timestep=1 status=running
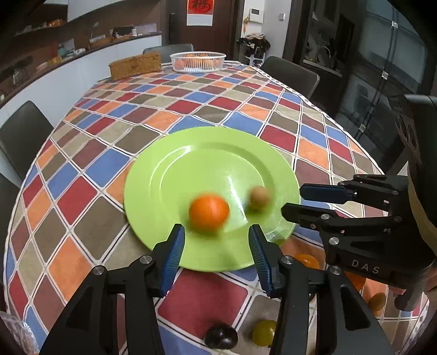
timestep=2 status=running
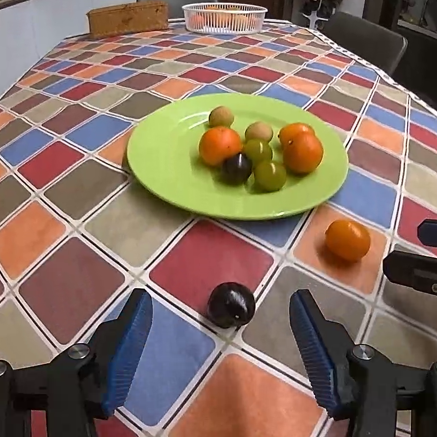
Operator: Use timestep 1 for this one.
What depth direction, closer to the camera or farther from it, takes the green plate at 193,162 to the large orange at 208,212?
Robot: Closer.
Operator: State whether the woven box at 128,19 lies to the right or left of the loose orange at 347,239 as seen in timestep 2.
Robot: Left.
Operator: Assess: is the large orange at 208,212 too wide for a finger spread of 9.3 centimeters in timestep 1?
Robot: No.
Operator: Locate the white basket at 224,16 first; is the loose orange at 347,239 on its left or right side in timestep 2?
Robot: Right.
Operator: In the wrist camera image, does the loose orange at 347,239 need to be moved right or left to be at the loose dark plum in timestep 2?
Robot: Left.
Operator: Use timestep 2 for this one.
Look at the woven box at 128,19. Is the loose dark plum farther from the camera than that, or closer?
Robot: Closer.
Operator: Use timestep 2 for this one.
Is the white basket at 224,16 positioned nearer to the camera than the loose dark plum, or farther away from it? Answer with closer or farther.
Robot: Farther.
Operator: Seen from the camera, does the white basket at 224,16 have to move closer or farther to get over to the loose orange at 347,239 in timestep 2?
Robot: Closer.
